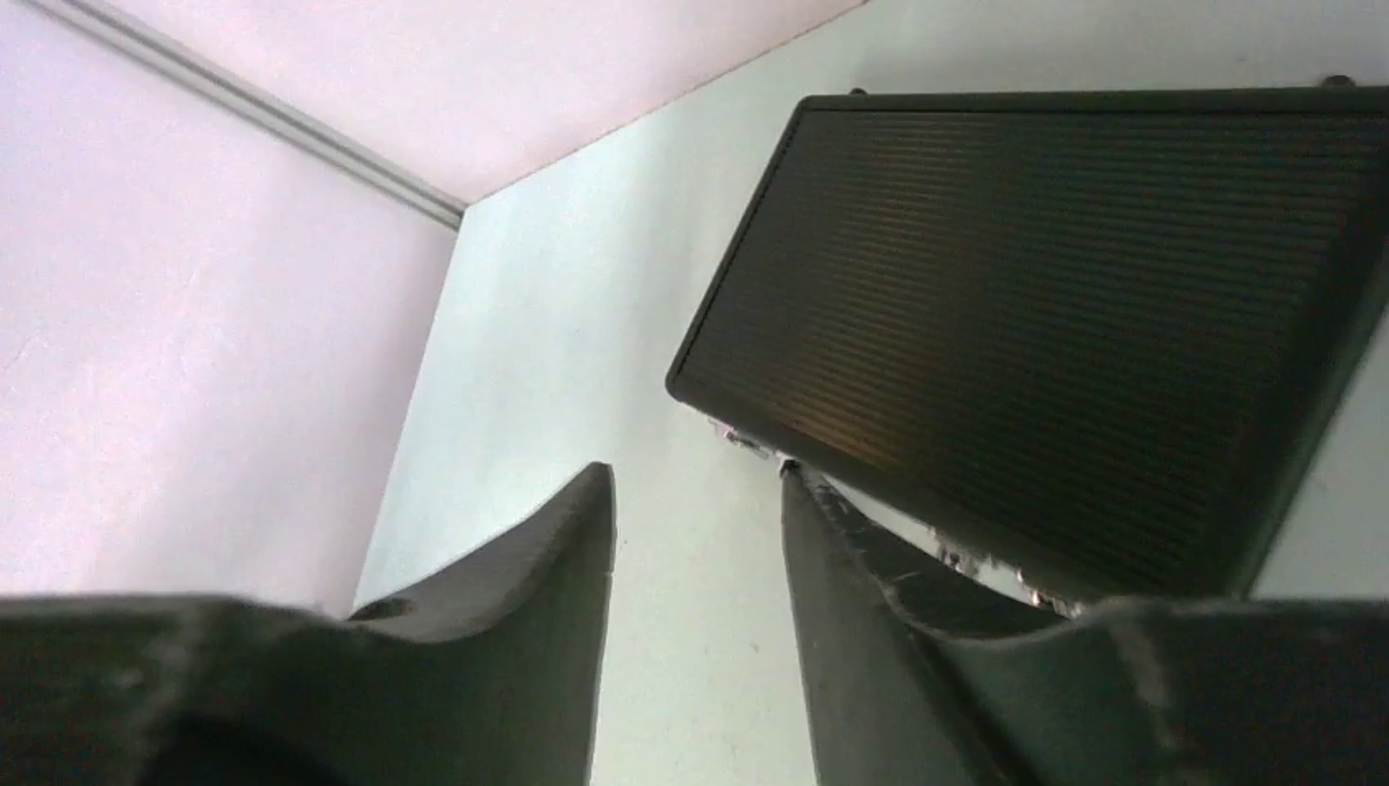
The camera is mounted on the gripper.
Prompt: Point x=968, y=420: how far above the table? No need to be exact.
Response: Its height is 6 cm.

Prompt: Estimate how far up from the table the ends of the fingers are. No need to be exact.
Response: The tips are 23 cm up.

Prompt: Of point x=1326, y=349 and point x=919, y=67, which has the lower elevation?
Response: Point x=919, y=67 is lower.

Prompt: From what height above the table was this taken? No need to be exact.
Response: It's 34 cm up.

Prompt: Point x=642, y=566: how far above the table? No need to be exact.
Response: It's 0 cm up.

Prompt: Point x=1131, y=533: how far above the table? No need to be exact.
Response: It's 6 cm up.

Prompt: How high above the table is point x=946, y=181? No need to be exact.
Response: It's 6 cm up.

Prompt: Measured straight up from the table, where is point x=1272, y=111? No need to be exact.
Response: It's 6 cm up.

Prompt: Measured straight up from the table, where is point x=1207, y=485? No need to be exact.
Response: Its height is 6 cm.

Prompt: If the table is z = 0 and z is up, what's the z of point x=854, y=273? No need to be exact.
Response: Its height is 6 cm.

